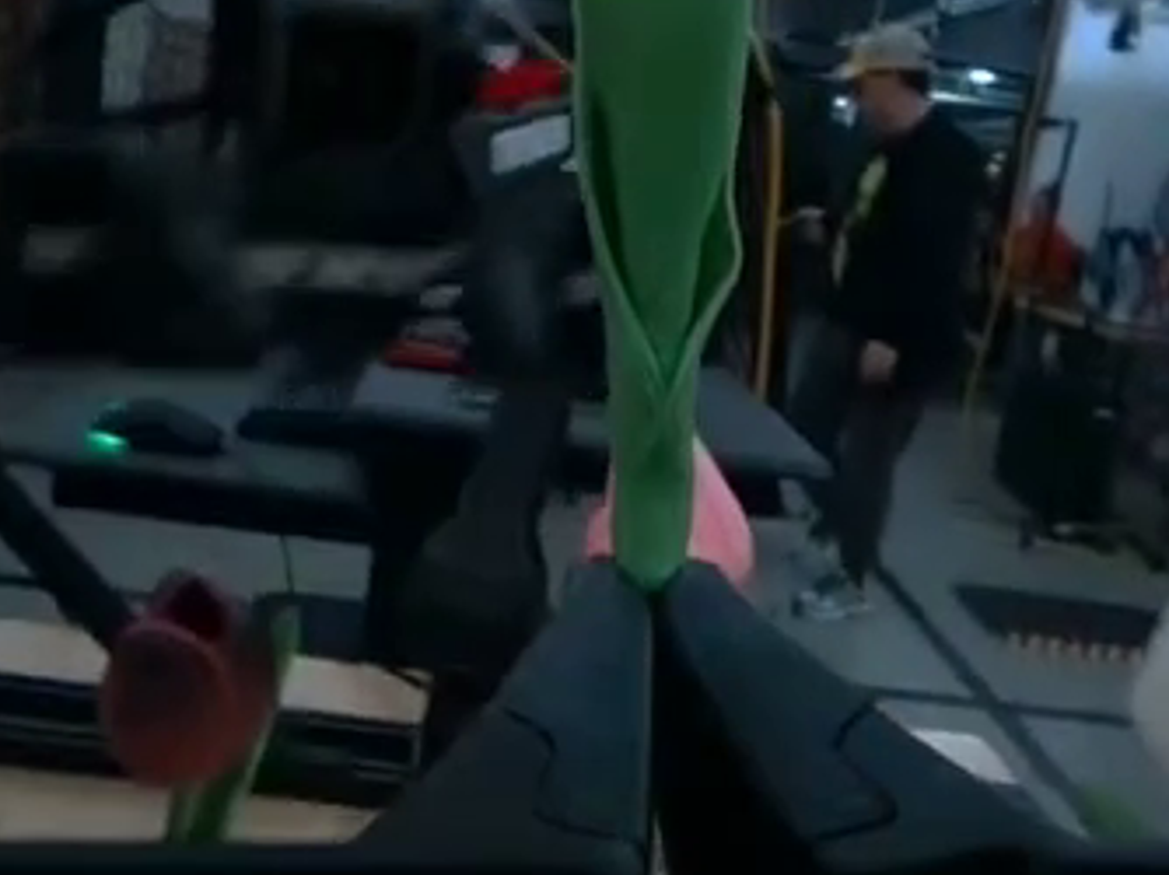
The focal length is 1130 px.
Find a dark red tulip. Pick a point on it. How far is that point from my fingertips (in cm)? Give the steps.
Where the fingertips would meet: pixel (651, 605), depth ≈ 10.9 cm
Dark red tulip: pixel (187, 694), depth ≈ 20.2 cm
Forward = object depth − fingertip depth = 20.2 − 10.9 = 9.3 cm
Right of the fingertips ≈ -7.4 cm
Down from the fingertips ≈ 3.2 cm
Distance = √(forward² + right² + down²) = √(9.3² + (-7.4)² + 3.2²) = 12.3 cm
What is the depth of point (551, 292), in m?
0.36
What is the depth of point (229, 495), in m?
1.01
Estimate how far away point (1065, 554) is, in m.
4.10
